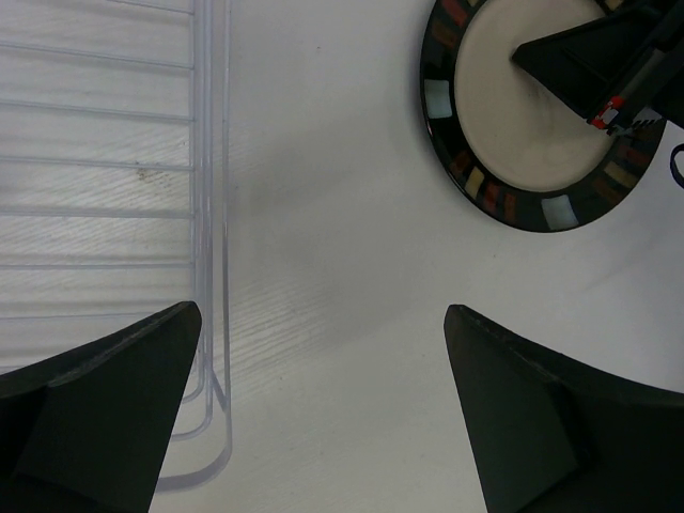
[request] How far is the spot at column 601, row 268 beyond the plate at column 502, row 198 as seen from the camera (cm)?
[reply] 6.1
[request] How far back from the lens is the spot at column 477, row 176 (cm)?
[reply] 31.7
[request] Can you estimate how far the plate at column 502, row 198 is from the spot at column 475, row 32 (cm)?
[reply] 12.5
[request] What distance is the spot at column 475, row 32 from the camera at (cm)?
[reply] 30.9
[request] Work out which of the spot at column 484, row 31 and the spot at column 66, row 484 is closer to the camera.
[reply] spot at column 66, row 484
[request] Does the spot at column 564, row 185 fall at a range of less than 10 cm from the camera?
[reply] no
